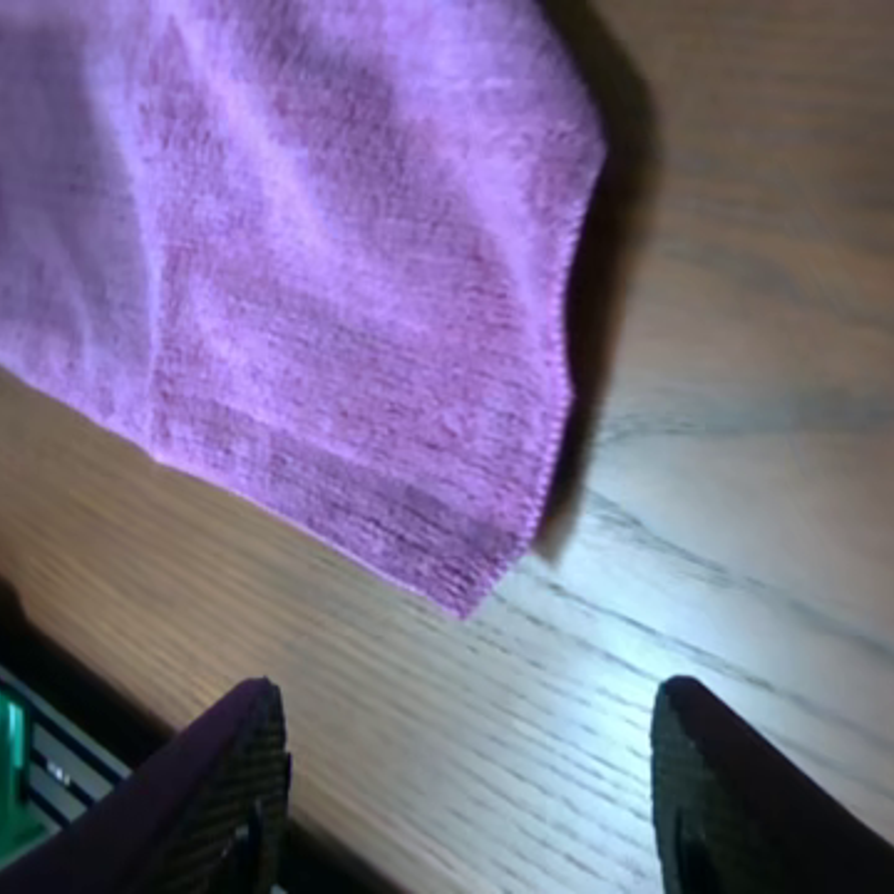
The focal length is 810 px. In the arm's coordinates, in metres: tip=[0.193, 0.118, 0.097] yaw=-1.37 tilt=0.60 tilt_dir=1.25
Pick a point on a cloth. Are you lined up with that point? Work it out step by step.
Cloth: at (271, 182)
Where the gripper would land if lowered straight down: (704, 536)
Error right in the image ≈ -0.131 m
Error up in the image ≈ 0.091 m
Image right, in the arm's axes = (cos(yaw), sin(yaw)) = (cos(-1.37), sin(-1.37)) = (0.199, -0.980)
Image up, in the arm's axes = (-sin(yaw), cos(yaw)) = (0.980, 0.199)
Move = error right · image right + error up · image up = -0.131 · (0.199, -0.980) + 0.091 · (0.980, 0.199) = (0.063, 0.146) m
Goal = tip + move = (0.193, 0.118) + (0.063, 0.146) = (0.256, 0.264) m
Length of the move = √(0.063² + 0.146²) = 0.159 m
Lined up (within 0.02 m)? 0.159 ≥ 0.02, so no
